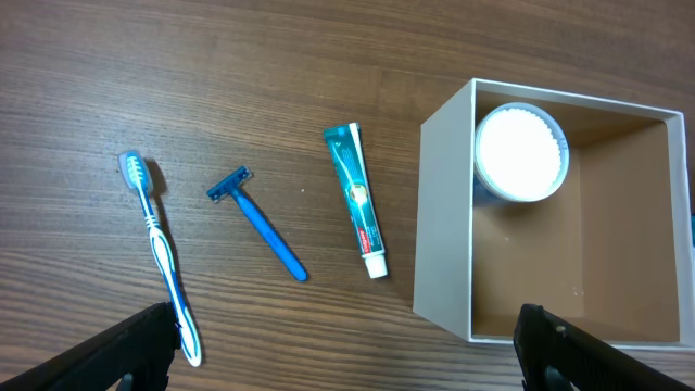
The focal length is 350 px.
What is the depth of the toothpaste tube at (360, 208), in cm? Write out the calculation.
Real span ≈ 14.2 cm
Opposite edges: (340, 126), (377, 277)
Span in the image = √((377 − 340)² + (277 − 126)²) = 155 px
Distance = focal length × real span ÷ span in the image = 350 × 14.2 ÷ 155 = 32.1 cm
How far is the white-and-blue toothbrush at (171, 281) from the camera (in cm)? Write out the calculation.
Real span ≈ 18.6 cm
Opposite edges: (127, 151), (200, 364)
Span in the image = √((200 − 127)² + (364 − 151)²) = 225 px
Distance = focal length × real span ÷ span in the image = 350 × 18.6 ÷ 225 = 28.9 cm
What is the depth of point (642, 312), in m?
0.299
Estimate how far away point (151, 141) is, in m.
0.312
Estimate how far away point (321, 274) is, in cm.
32.0
